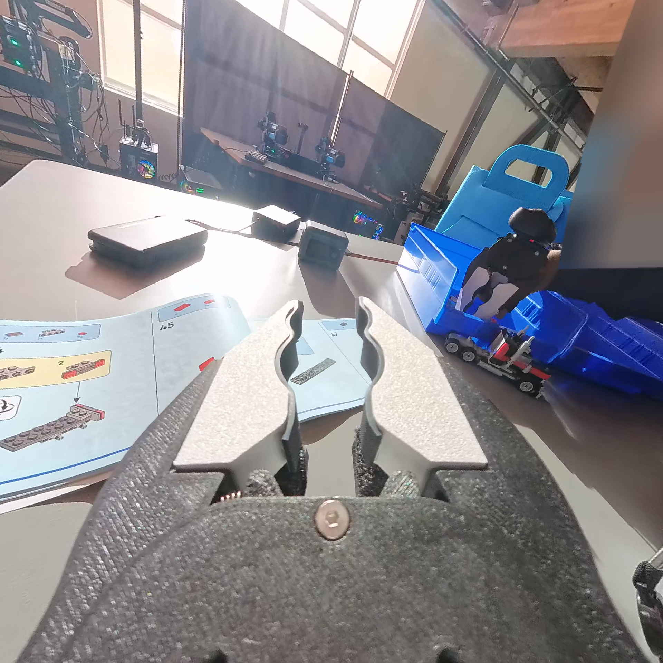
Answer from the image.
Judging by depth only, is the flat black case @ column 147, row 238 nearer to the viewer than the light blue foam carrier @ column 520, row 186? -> Yep.
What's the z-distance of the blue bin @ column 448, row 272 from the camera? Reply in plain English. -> 38 centimeters, roughly.
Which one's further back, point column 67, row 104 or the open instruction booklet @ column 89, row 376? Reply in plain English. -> I think point column 67, row 104.
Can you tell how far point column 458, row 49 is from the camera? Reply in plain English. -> About 374 centimeters from the camera.
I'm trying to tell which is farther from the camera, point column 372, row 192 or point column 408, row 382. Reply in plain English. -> I'd go with point column 372, row 192.
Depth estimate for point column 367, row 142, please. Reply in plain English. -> Point column 367, row 142 sits about 384 centimeters away.
